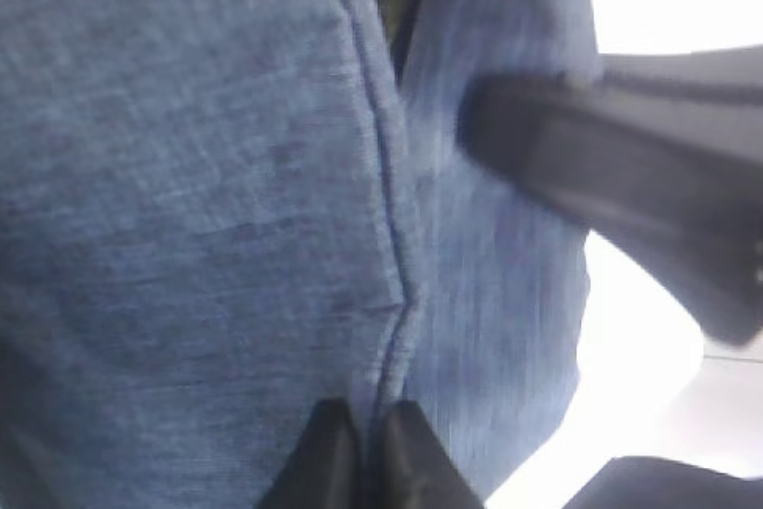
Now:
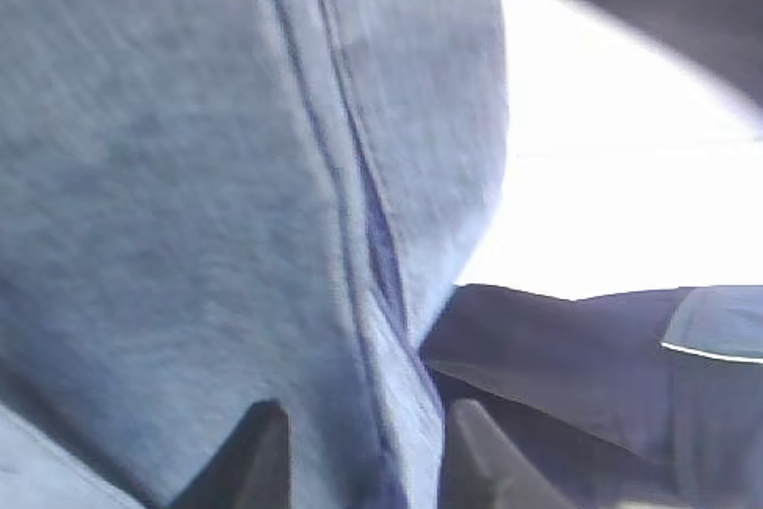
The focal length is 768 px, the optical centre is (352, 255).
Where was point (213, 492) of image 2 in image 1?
on the gripper
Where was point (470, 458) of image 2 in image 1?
on the gripper
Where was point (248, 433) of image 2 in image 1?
on the gripper
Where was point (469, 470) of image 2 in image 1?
on the gripper
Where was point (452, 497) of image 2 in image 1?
on the gripper
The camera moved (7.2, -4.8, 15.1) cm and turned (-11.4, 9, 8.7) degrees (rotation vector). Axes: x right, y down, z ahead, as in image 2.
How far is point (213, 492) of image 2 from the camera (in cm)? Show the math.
In image 1: it moves with the camera, so can't triangulate
Depth ≈ 8.9 cm
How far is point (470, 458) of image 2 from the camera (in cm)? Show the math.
In image 1: it moves with the camera, so can't triangulate
Depth ≈ 9.8 cm
